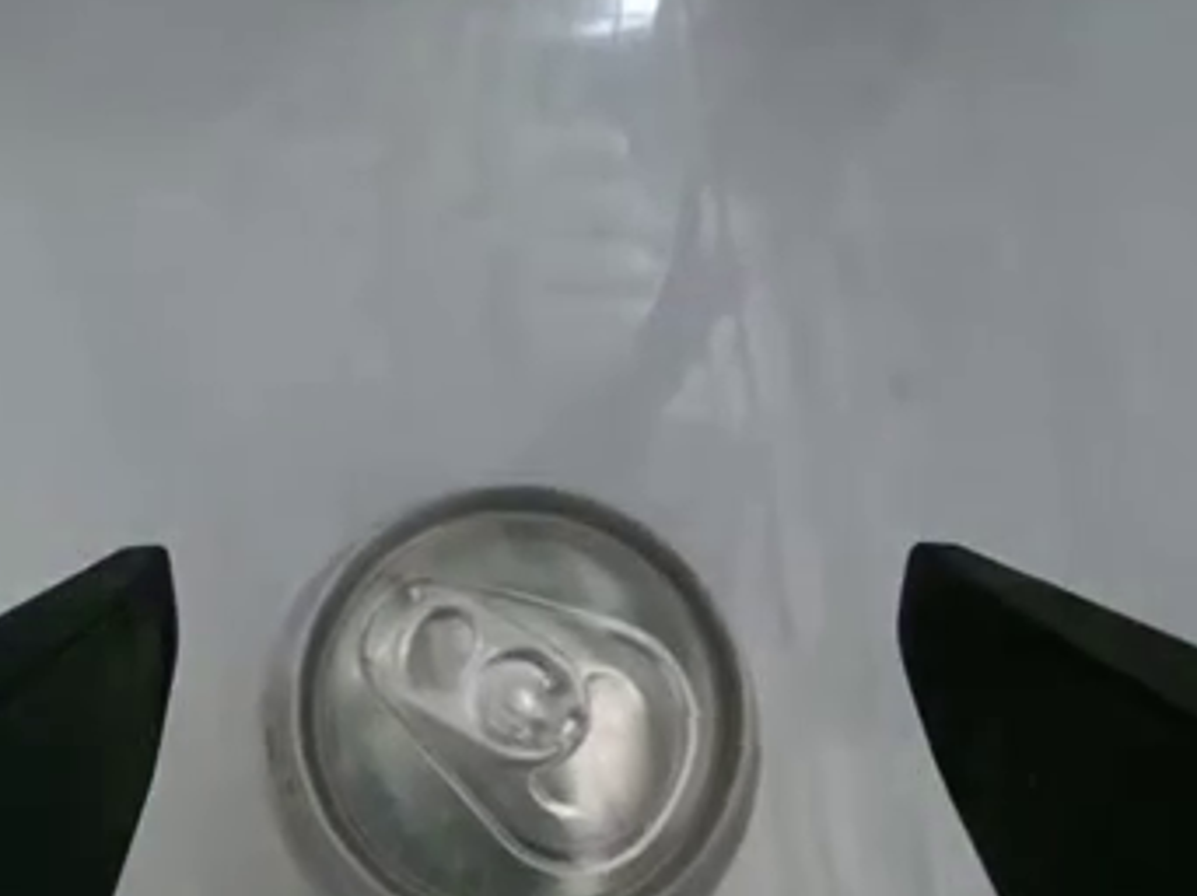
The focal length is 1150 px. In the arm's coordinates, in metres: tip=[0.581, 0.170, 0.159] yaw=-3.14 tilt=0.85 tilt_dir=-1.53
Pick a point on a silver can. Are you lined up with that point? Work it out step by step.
Silver can: pixel (505, 708)
Going straight down, the gripper lands at: (541, 700)
Gap right in the image ~ -0.004 m
Gap up in the image ~ -0.001 m
Image right, in the arm's axes = (cos(yaw), sin(yaw)) = (cos(-3.14), sin(-3.14)) = (-1.000, -0.002)
Image up, in the arm's axes = (-sin(yaw), cos(yaw)) = (0.002, -1.000)
Move = gap right * image right + gap up * image up = -0.004 * (-1.000, -0.002) + (-0.001) * (0.002, -1.000) = (0.004, 0.001) m
Goal = tip + move = (0.581, 0.170) + (0.004, 0.001) = (0.585, 0.171) m
Distance to move = sqrt(0.004**2 + 0.001**2) = 0.004 m
Lined up (within 0.02 m)? 0.004 < 0.02, so yes
